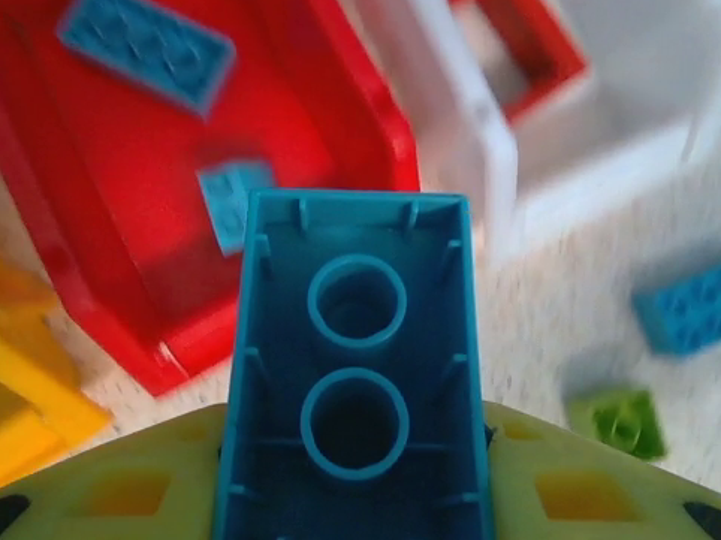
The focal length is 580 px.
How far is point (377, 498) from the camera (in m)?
0.08
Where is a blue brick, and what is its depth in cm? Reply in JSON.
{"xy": [711, 305], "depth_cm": 26.6}
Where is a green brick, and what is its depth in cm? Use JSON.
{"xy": [618, 416], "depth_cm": 25.2}
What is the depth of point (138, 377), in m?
0.20
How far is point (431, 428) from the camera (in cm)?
8.1
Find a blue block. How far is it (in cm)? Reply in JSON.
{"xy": [352, 473], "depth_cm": 7.3}
